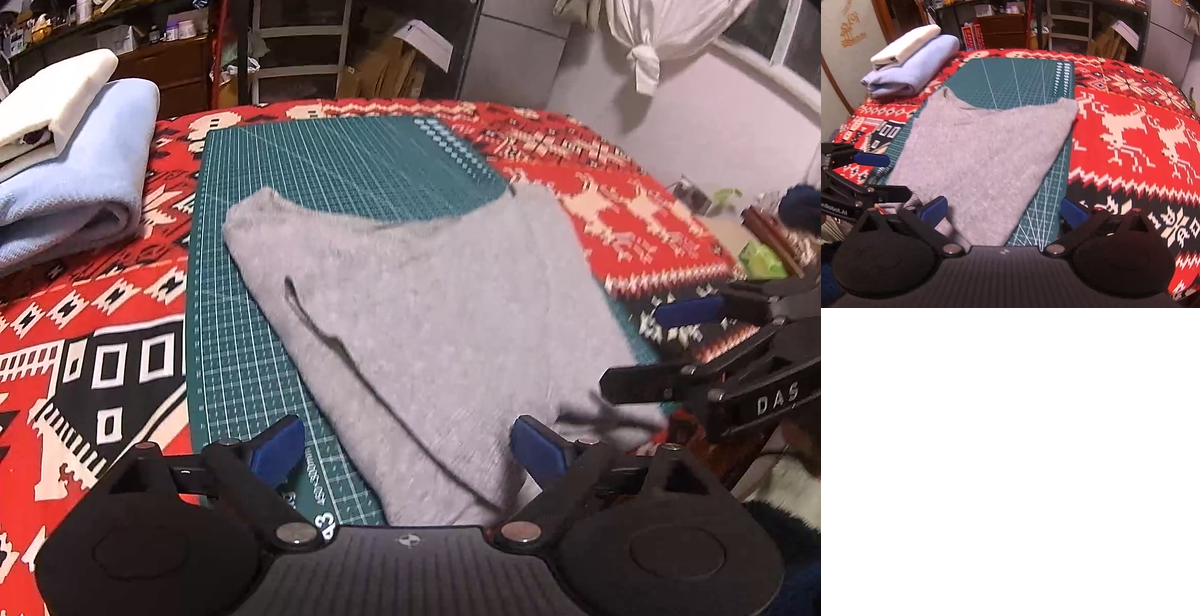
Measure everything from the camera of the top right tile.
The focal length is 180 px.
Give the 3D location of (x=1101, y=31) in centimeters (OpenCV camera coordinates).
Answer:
(93.3, -117.0, 117.0)

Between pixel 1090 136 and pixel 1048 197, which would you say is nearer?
pixel 1048 197

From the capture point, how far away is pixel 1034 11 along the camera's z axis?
116.5 cm

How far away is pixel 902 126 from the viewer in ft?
1.013

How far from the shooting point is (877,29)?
3.200ft

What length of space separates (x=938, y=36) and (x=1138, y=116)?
61.3 cm

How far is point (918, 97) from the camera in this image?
376mm

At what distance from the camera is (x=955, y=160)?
209mm

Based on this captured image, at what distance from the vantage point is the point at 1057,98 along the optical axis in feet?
0.965

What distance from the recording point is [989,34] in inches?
59.65

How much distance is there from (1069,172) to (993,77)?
0.284 m

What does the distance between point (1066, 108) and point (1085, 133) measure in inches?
1.84

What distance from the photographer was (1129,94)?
0.286 meters

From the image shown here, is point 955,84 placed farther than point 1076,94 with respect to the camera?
Yes

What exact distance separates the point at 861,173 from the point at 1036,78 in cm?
40.3

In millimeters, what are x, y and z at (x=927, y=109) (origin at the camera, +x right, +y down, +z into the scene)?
(-137, -82, 291)

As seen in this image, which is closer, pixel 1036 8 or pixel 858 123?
pixel 858 123

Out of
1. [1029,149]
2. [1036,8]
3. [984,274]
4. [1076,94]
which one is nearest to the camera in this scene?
[984,274]

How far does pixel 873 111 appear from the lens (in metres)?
0.387

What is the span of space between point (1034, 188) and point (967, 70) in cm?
37.3

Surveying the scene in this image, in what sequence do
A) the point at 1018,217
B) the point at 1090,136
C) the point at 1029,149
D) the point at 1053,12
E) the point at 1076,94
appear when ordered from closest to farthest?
the point at 1018,217 → the point at 1029,149 → the point at 1090,136 → the point at 1076,94 → the point at 1053,12

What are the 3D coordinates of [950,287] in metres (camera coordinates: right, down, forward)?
(-0.014, 0.036, 0.037)

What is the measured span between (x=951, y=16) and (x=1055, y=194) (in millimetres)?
2553
